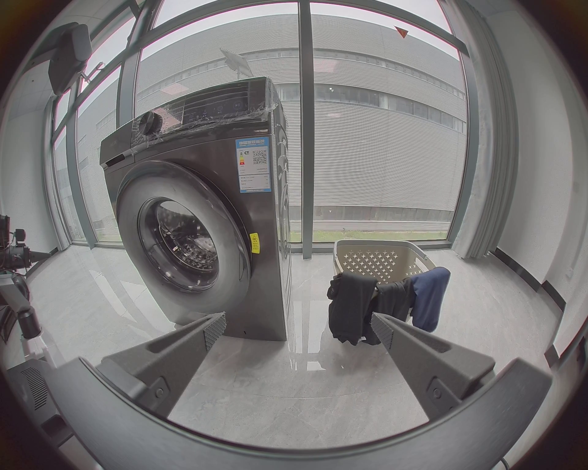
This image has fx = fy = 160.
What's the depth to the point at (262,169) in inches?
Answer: 11.6 inches
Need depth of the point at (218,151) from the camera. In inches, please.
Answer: 11.0 inches
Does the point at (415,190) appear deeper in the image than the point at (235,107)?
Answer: Yes
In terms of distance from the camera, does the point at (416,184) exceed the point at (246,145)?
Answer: Yes
